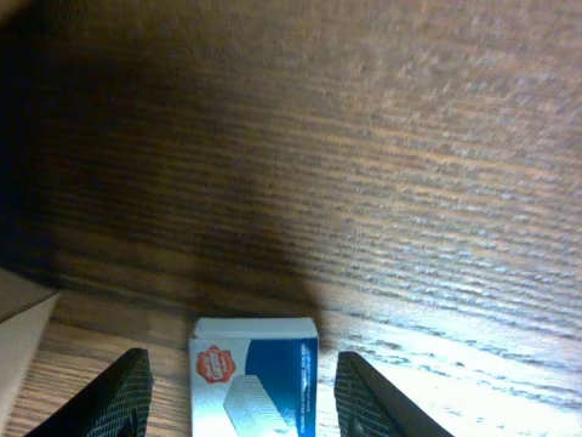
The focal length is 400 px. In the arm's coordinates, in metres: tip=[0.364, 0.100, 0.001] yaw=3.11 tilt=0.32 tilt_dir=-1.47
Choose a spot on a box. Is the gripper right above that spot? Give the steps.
Box: at (252, 353)
Where the gripper would land: (239, 362)
Gap right in the image ≈ 0.004 m
Gap up in the image ≈ 0.005 m
Image right, in the arm's axes = (cos(yaw), sin(yaw)) = (cos(3.11), sin(3.11)) = (-1.000, 0.032)
Image up, in the arm's axes = (-sin(yaw), cos(yaw)) = (-0.032, -1.000)
Move = gap right * image right + gap up * image up = 0.004 * (-1.000, 0.032) + 0.005 * (-0.032, -1.000) = (-0.004, -0.005) m
New position = tip + move = (0.364, 0.100) + (-0.004, -0.005) = (0.360, 0.095) m
Length of the move = sqrt((-0.004)^2 + (-0.005)^2) = 0.006 m
Lined up (within 0.02 m)? 0.006 < 0.02, so yes
